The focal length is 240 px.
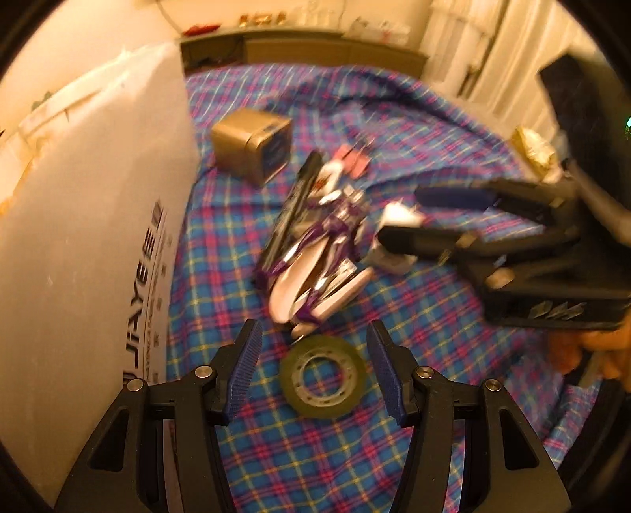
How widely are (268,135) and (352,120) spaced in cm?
15.0

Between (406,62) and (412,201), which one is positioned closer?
(412,201)

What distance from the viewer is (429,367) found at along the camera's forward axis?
74 millimetres

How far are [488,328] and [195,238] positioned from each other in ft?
0.759

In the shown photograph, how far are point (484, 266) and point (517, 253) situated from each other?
0.016 metres

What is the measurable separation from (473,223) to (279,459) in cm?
25.4

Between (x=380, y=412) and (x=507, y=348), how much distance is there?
123 millimetres

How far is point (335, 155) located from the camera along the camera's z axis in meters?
0.211

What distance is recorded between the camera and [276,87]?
22.2cm

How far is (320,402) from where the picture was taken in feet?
0.392

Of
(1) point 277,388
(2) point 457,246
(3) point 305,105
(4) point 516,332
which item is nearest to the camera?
(2) point 457,246

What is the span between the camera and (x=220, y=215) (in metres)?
0.171

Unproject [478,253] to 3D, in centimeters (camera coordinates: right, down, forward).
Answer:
(6.1, -0.3, 7.5)

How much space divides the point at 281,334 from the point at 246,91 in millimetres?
294

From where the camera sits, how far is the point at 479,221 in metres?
0.207

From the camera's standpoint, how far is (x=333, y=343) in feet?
0.441

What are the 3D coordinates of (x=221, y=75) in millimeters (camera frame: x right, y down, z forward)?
(-141, -292, 279)

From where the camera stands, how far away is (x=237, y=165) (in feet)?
0.574

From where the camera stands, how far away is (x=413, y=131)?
0.253 meters

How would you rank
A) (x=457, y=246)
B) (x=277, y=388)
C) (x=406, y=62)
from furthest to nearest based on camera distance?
1. (x=406, y=62)
2. (x=277, y=388)
3. (x=457, y=246)

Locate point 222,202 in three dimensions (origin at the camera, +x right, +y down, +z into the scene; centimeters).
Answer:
(-6.8, -4.6, 17.3)

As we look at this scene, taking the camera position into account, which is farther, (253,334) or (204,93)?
(204,93)

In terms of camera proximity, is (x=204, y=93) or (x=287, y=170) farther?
(x=204, y=93)
